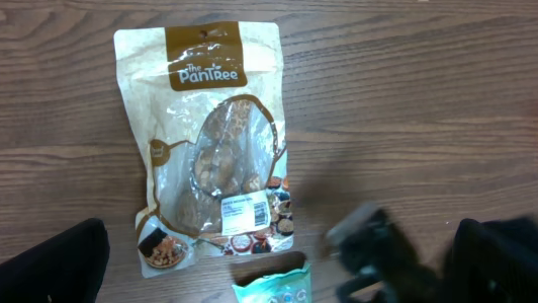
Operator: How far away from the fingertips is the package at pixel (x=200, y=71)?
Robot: The fingertips are 8.9 inches from the package at pixel (x=200, y=71).
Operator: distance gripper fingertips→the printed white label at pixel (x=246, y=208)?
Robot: Estimated at 8.9 inches.
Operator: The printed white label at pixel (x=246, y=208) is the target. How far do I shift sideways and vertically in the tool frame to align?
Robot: To center the printed white label at pixel (x=246, y=208) on the tool axis, the gripper moves 1.1 inches to the left and 5.5 inches down.
